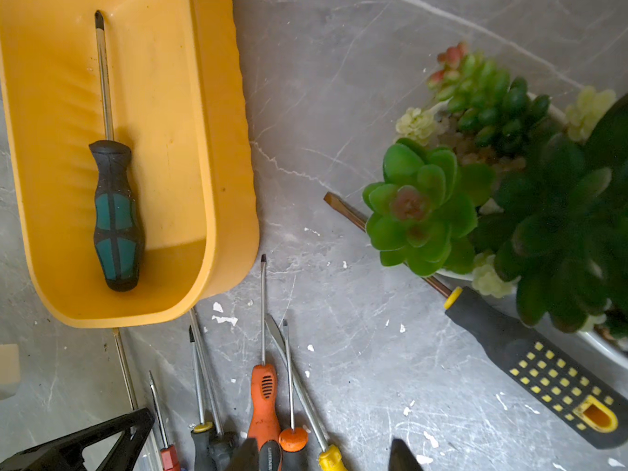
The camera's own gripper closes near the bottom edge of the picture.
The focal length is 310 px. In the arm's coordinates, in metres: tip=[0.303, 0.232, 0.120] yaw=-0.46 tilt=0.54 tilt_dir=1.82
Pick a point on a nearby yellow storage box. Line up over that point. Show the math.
Nearby yellow storage box: at (221, 155)
Going straight down, the gripper lands at: (379, 347)
Gap right in the image ≈ -0.083 m
Gap up in the image ≈ 0.109 m
Image right, in the arm's axes = (cos(yaw), sin(yaw)) = (cos(-0.46), sin(-0.46)) = (0.896, -0.444)
Image up, in the arm's axes = (-sin(yaw), cos(yaw)) = (0.444, 0.896)
Move = gap right × image right + gap up × image up = -0.083 × (0.896, -0.444) + 0.109 × (0.444, 0.896) = (-0.026, 0.135) m
Goal = tip + move = (0.303, 0.232) + (-0.026, 0.135) = (0.277, 0.367) m
Length of the move = √((-0.026)² + 0.135²) = 0.137 m
Already lined up (within 0.02 m)? 0.137 ≥ 0.02, so no
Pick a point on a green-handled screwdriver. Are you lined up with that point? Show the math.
Green-handled screwdriver: at (116, 213)
Going straight down, the gripper lands at: (379, 347)
Gap right in the image ≈ -0.200 m
Gap up in the image ≈ 0.085 m
Image right, in the arm's axes = (cos(yaw), sin(yaw)) = (cos(-0.46), sin(-0.46)) = (0.896, -0.444)
Image up, in the arm's axes = (-sin(yaw), cos(yaw)) = (0.444, 0.896)
Move = gap right × image right + gap up × image up = -0.200 × (0.896, -0.444) + 0.085 × (0.444, 0.896) = (-0.141, 0.165) m
Goal = tip + move = (0.303, 0.232) + (-0.141, 0.165) = (0.162, 0.397) m
Length of the move = √((-0.141)² + 0.165²) = 0.217 m
Lined up (within 0.02 m)? 0.217 ≥ 0.02, so no
